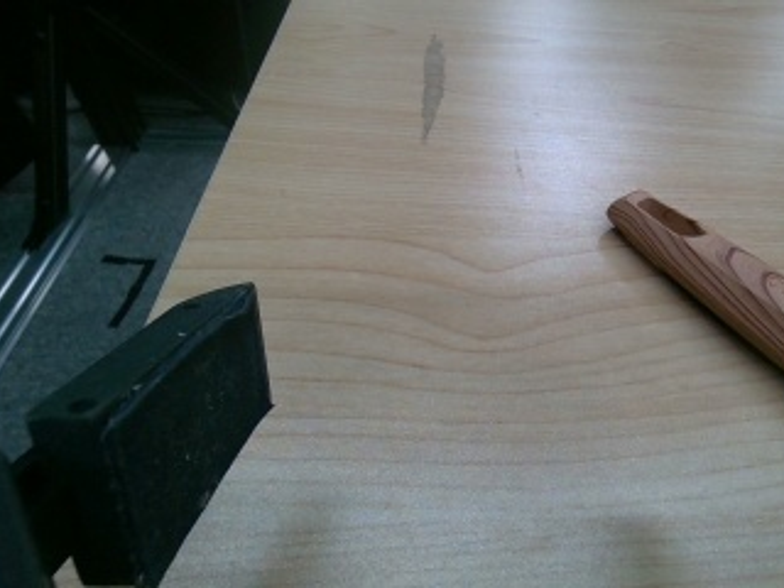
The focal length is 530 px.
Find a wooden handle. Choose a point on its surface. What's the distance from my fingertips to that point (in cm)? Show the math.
Where the fingertips would meet: pixel (520, 303), depth: about 11.2 cm
Wooden handle: pixel (755, 300), depth: about 14.3 cm
Ahead = object depth - fingertip depth = 14.3 - 11.2 = 3.1 cm
Right of the fingertips: about 6.6 cm
Down from the fingertips: about 0.0 cm
Total distance = sqrt(ahead^2 + right^2 + down^2) = sqrt(3.1^2 + 6.6^2 + 0.0^2) = 7.3 cm
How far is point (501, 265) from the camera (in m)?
0.16
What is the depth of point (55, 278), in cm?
106.7
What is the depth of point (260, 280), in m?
0.15
